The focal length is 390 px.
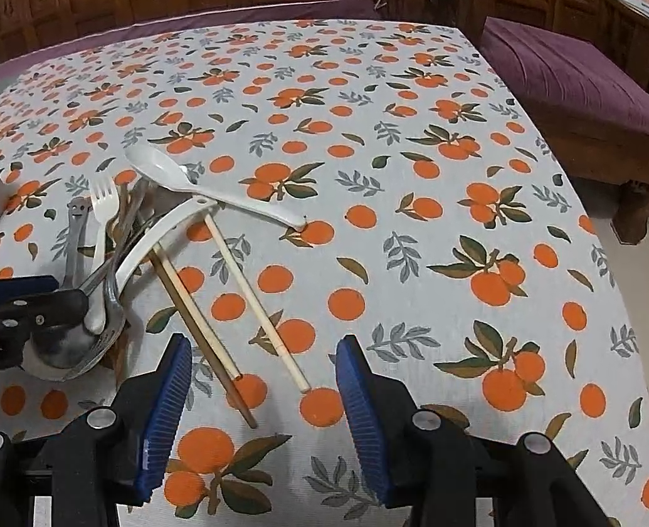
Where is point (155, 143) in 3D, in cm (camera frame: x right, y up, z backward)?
(-15.6, 11.4, -32.6)

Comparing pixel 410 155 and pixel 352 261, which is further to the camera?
pixel 410 155

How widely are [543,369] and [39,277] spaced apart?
30.6 centimetres

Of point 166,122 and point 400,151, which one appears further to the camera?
point 166,122

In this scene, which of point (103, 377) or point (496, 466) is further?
point (103, 377)

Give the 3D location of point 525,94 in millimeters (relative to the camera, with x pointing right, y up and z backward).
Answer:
(419, 329, -653)

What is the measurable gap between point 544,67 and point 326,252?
0.754 metres

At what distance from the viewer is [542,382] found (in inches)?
7.33

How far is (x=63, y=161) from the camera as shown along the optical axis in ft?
1.037

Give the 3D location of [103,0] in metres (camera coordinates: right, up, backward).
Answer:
(-0.760, 0.961, -0.985)

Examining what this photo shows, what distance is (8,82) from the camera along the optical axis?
52.8cm

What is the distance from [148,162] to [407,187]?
0.659ft

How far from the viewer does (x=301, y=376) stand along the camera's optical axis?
19.2cm

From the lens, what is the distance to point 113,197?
26.3 centimetres

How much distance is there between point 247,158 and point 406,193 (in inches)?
5.15

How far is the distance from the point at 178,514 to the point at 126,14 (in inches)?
57.74

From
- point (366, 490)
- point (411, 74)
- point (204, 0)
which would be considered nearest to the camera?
point (366, 490)

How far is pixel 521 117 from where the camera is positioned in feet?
1.173

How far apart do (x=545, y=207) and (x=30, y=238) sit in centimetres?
42.2

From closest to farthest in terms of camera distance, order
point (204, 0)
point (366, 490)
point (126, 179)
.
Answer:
point (366, 490)
point (126, 179)
point (204, 0)

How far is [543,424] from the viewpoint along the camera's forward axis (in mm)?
171

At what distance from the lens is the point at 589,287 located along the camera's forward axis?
22.5cm

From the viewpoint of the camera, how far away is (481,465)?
0.073 m
